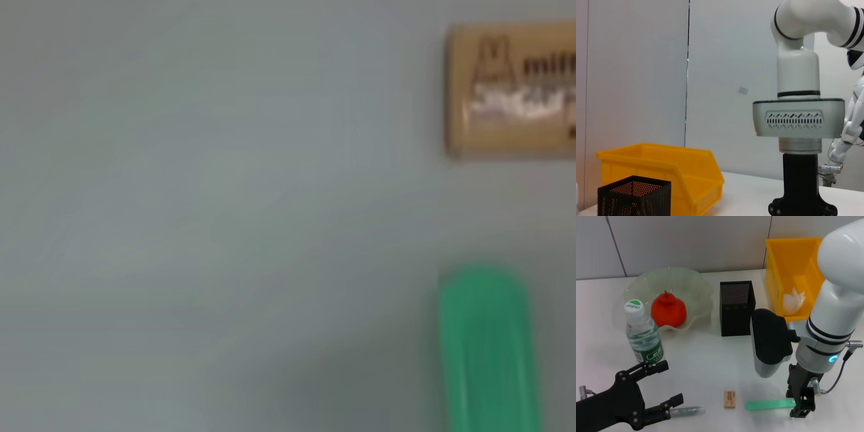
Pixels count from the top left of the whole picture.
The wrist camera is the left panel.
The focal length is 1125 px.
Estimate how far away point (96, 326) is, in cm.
20.6
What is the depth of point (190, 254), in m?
0.205
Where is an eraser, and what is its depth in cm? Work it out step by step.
Position in the image: (546, 90)
Edges: (548, 23), (548, 157)
Size in pixels = 157 - 23 = 134 px
True size ≈ 2.3 cm
Depth = focal length × true size / size in pixels = 1125 × 2.3 / 134 = 19.3 cm
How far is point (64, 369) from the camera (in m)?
0.205
